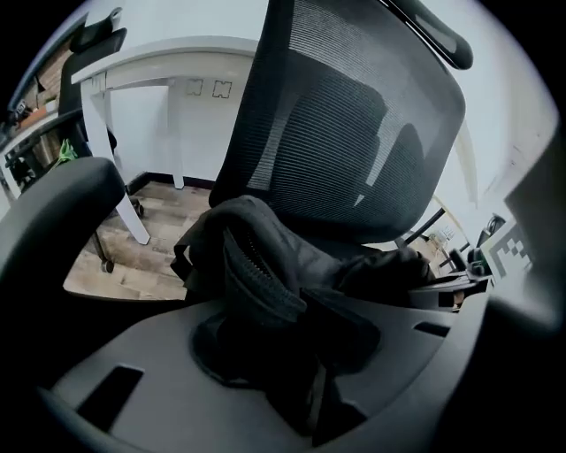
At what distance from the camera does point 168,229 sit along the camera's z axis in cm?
63.7

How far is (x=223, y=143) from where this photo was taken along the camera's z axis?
0.72 metres

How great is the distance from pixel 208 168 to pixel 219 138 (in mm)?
227

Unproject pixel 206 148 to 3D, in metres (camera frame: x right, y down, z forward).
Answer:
(-0.490, -0.492, 0.720)

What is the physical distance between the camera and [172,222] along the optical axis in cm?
67.2

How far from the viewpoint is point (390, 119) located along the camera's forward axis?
12.7 centimetres

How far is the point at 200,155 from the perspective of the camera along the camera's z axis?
0.74 meters

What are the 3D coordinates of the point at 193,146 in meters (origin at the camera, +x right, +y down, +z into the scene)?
(-0.578, -0.506, 0.693)

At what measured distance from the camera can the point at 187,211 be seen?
2.458ft

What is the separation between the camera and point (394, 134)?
142 mm

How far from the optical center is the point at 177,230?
25.55 inches

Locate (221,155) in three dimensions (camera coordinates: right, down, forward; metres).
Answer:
(-0.400, -0.455, 0.770)

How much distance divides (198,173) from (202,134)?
0.926ft

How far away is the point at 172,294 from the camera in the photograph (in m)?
0.46
